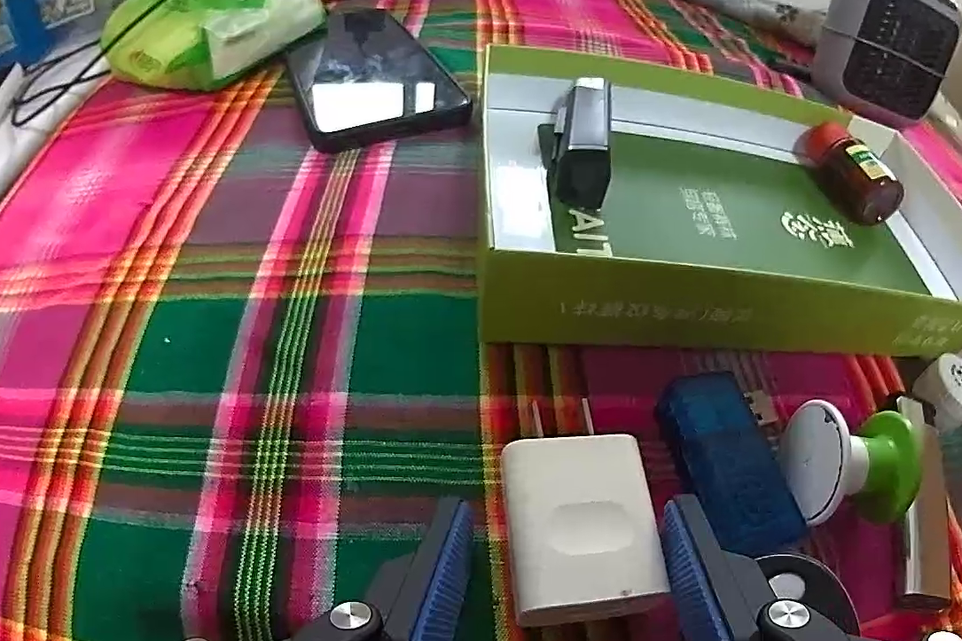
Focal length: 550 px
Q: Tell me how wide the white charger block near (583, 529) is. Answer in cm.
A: Around 3.1 cm across.
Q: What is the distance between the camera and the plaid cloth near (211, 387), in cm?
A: About 13.1 cm.
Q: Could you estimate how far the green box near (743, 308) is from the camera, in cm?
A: Roughly 15.2 cm from the viewpoint.
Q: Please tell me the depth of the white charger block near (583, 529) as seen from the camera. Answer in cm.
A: Looks like 10.9 cm.
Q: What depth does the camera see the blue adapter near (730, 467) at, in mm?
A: I'd estimate 130 mm.
